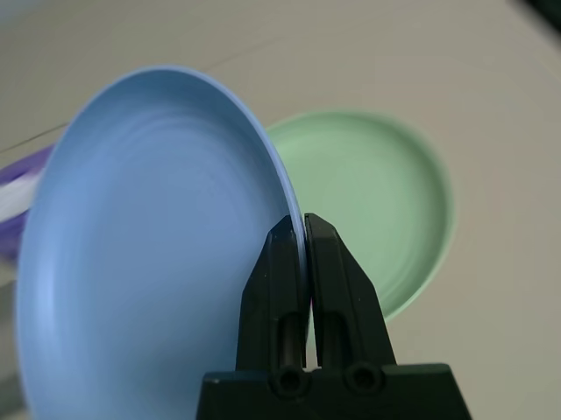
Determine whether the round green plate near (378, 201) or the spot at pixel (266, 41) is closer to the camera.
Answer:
Going with the round green plate near (378, 201).
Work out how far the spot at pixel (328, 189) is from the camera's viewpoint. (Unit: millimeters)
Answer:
Roughly 273 mm from the viewpoint.
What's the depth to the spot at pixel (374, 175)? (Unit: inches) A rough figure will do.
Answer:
10 in.
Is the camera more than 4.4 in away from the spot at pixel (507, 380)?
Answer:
yep
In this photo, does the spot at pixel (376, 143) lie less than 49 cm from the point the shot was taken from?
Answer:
yep
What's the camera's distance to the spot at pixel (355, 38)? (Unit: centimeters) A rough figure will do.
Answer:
Maybe 36 cm.
